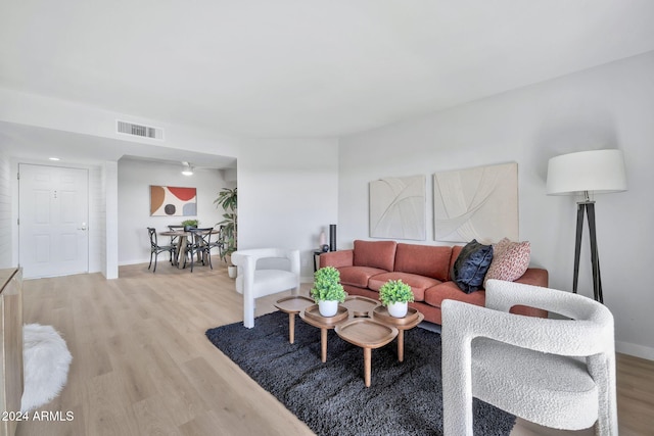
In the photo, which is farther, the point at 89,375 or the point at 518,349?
the point at 89,375

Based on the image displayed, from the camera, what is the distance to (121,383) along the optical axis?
192cm

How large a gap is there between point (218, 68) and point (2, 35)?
150cm

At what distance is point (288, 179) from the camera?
490 centimetres

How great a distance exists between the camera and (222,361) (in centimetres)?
220

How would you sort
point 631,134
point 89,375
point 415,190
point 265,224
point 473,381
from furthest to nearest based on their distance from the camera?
point 265,224, point 415,190, point 631,134, point 89,375, point 473,381

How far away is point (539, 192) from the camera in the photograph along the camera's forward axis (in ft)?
9.29

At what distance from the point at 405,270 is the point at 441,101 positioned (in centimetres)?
208

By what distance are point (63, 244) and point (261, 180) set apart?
3965 millimetres

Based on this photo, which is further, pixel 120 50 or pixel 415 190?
pixel 415 190

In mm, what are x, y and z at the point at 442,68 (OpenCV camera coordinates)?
(1074, -1381, 2570)

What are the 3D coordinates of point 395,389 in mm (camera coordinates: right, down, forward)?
(453, 1128, 1824)

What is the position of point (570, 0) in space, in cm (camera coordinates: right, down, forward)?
(156, -139, 178)

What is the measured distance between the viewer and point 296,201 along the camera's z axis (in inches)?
192

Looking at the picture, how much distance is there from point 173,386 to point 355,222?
10.8 ft

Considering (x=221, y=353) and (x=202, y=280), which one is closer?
(x=221, y=353)

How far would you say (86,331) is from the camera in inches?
109

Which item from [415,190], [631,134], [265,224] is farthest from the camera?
[265,224]

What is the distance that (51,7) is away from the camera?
5.95 feet

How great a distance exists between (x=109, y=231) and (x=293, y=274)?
3.95 meters

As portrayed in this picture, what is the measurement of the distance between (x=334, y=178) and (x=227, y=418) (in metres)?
3.84

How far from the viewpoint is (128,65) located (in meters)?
2.48

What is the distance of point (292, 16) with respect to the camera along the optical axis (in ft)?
6.21
